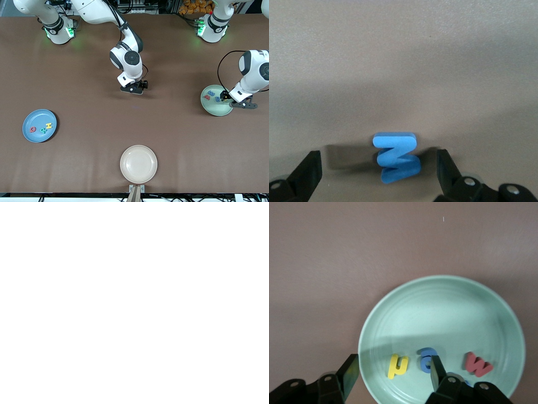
In the left-right direction, the upright blue foam letter near 396,157 is displaced from the claw by 1.4 cm right.
In this image, the depth of the upright blue foam letter near 396,157 is roughly 14.5 cm.
